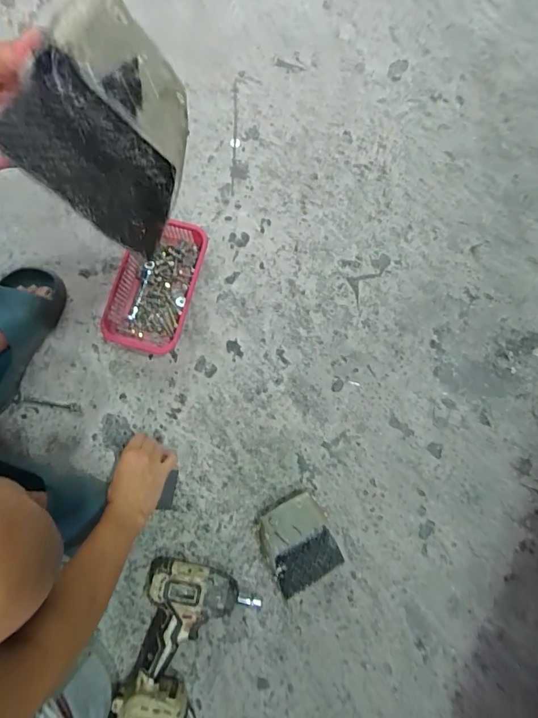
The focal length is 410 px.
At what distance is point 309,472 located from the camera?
68.7cm

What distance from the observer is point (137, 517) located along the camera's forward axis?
1.742 ft

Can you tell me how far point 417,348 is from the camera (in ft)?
2.368

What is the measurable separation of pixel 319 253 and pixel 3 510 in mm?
638

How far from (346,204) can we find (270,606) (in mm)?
704

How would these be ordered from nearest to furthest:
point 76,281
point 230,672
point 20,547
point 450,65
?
point 20,547 → point 230,672 → point 76,281 → point 450,65

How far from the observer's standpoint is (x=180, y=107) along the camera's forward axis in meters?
0.277

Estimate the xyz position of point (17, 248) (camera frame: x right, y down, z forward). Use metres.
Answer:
(-0.463, -0.203, 0.755)

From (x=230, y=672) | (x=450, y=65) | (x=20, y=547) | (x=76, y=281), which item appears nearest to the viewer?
(x=20, y=547)

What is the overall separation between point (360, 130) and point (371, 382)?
49.5cm

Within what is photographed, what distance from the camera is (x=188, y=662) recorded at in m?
0.630

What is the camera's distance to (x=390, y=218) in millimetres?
767

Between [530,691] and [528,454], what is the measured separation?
1.173ft

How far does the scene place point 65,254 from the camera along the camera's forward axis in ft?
2.478

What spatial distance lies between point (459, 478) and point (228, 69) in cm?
88.6

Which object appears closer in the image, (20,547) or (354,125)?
(20,547)

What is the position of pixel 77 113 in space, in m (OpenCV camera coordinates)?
(-0.116, -0.149, 0.248)

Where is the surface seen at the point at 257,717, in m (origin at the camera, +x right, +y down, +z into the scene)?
(-0.017, 0.538, 0.616)

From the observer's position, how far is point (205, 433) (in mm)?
701

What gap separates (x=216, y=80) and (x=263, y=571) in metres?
0.909

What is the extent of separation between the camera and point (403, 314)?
734 mm

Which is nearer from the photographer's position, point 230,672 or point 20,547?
point 20,547

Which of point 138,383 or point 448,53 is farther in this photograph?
point 448,53
